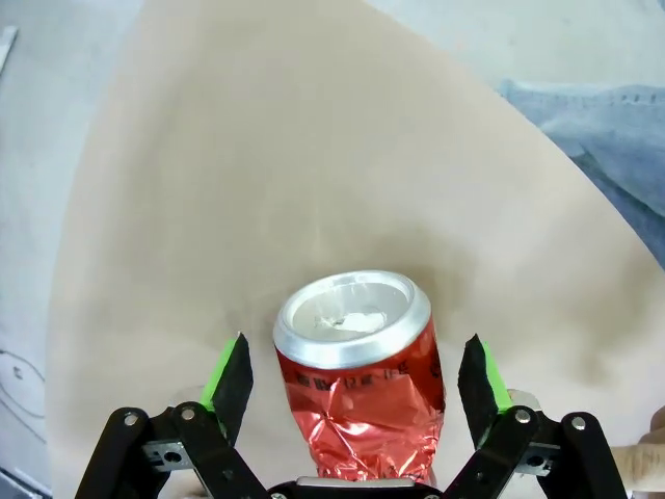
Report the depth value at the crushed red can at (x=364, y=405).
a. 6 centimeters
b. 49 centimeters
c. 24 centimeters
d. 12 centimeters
d.
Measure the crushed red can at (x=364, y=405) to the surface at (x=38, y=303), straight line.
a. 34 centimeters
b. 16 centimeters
b.
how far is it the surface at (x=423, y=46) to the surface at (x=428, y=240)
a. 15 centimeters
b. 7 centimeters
b.
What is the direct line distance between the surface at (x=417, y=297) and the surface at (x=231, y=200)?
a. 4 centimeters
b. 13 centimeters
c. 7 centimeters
c.
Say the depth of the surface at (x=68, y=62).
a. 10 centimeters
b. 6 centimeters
a.
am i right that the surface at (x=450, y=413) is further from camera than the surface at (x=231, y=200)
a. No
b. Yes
b.
